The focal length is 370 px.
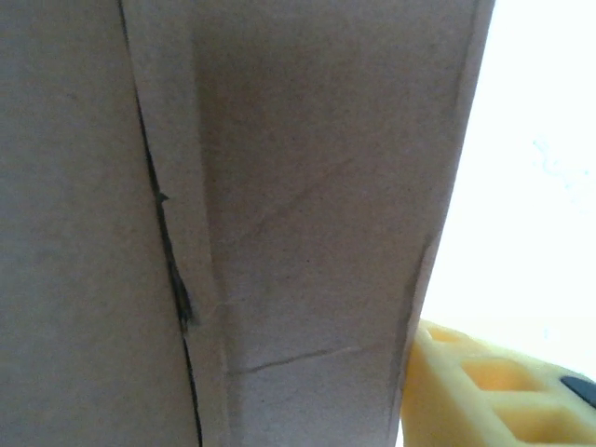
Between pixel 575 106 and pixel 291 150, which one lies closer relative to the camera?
pixel 291 150

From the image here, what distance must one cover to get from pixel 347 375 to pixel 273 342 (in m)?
0.02

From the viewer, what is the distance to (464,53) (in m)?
0.05

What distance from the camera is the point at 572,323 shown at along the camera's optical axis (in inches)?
7.00

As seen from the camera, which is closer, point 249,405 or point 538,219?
point 249,405

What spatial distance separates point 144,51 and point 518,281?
19.7cm

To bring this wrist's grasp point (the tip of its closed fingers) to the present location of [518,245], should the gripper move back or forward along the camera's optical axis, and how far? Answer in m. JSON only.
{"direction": "forward", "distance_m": 0.083}

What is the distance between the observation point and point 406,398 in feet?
0.25

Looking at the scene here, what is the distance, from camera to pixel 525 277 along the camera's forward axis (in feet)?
0.59

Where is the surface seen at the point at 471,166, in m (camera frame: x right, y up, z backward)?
(0.085, 0.027, -0.176)

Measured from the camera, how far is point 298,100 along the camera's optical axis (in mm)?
54

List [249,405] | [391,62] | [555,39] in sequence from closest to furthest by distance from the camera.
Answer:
1. [391,62]
2. [249,405]
3. [555,39]

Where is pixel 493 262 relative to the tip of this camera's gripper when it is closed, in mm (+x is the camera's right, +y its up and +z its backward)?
(100, 9, -92)

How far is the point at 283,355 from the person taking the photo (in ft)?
0.25

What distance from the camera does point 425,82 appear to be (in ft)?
0.18

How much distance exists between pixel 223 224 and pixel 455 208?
157mm

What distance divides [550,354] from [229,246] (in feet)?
0.66

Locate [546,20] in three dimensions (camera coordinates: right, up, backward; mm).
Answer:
(99, 80, -143)

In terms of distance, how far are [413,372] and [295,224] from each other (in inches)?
1.55

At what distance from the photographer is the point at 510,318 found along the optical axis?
19.2cm

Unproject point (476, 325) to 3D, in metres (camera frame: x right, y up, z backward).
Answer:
(0.101, -0.058, -0.204)

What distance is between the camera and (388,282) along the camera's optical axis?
0.228ft

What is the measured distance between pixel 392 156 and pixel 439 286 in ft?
0.55

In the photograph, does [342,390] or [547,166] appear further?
[547,166]

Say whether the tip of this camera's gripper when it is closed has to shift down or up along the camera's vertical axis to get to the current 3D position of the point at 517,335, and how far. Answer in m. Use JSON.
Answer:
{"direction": "down", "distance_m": 0.031}

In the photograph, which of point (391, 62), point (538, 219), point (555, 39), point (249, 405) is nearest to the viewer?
point (391, 62)

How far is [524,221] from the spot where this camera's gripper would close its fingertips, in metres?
0.14
